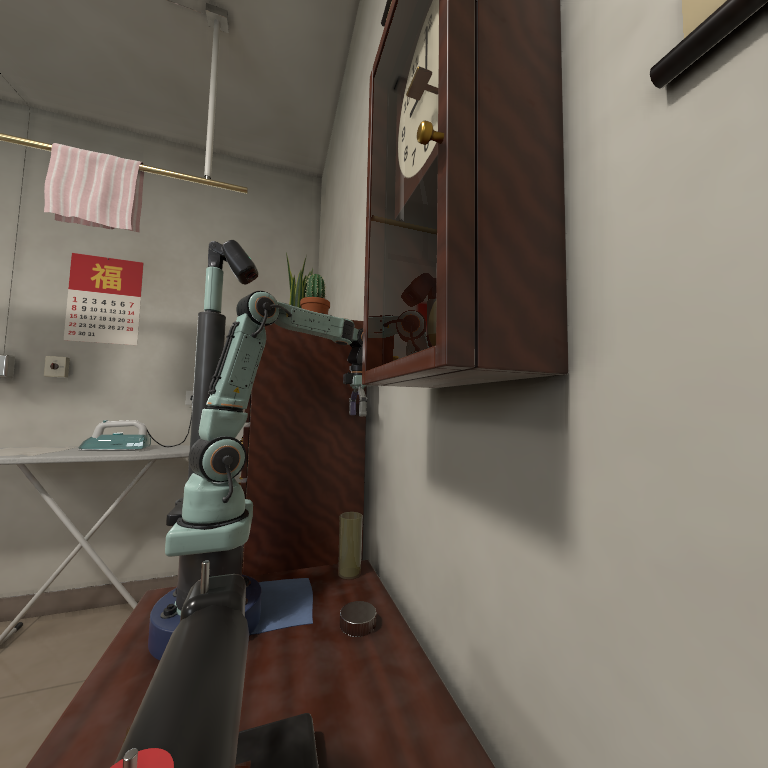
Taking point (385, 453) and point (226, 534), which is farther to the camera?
point (385, 453)

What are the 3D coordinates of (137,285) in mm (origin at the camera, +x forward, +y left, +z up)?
(1901, 1459, 583)

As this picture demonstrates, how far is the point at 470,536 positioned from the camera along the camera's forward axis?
433 mm

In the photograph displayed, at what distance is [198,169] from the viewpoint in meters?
2.051

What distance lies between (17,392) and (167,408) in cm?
69.0

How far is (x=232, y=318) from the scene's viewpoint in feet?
6.762

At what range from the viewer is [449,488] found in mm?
489

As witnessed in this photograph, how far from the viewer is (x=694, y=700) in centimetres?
20.2

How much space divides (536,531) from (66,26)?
8.356 ft

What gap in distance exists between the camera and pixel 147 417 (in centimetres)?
187.9

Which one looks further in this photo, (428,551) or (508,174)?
(428,551)

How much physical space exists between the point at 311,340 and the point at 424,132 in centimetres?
64.4

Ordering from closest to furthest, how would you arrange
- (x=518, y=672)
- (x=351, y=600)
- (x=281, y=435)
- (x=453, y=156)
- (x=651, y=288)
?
(x=651, y=288) < (x=453, y=156) < (x=518, y=672) < (x=351, y=600) < (x=281, y=435)

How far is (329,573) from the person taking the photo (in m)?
0.743

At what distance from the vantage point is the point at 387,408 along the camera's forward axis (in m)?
0.770

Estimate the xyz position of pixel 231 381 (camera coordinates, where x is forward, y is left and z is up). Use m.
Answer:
(0.581, 0.276, 0.005)

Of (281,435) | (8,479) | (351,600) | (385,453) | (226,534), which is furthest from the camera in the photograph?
(8,479)

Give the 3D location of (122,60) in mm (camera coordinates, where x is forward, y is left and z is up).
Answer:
(1540, 1254, 1552)

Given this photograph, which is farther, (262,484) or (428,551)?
(262,484)

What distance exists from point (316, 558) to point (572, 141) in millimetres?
932

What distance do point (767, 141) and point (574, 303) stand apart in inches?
5.40

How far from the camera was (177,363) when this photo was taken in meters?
1.946

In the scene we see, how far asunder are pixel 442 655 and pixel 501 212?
59.9 centimetres
